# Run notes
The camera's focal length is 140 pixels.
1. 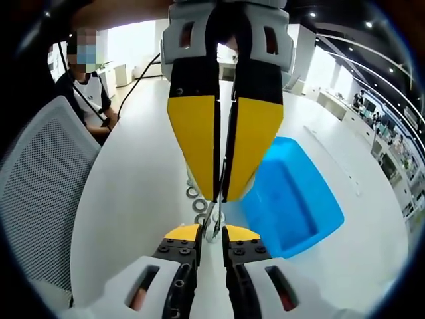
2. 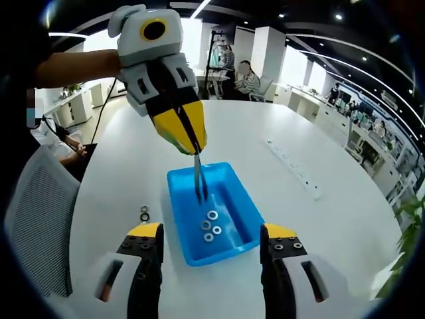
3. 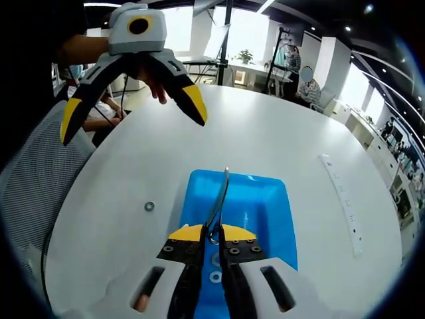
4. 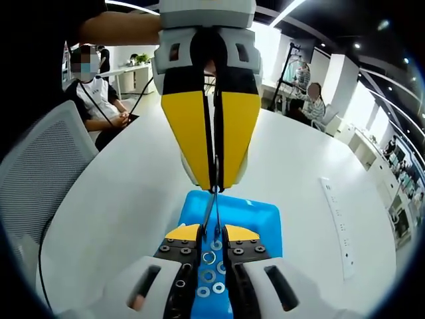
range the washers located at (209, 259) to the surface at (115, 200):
17 centimetres
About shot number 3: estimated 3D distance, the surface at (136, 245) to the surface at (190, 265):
13 centimetres
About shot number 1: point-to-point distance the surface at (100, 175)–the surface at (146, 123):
17 centimetres
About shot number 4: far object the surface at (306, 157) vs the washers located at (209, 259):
the surface at (306, 157)
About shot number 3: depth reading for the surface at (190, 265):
6 centimetres
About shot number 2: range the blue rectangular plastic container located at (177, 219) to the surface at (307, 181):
35 centimetres
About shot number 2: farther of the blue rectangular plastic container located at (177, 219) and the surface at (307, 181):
the surface at (307, 181)
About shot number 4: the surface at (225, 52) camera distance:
7 centimetres
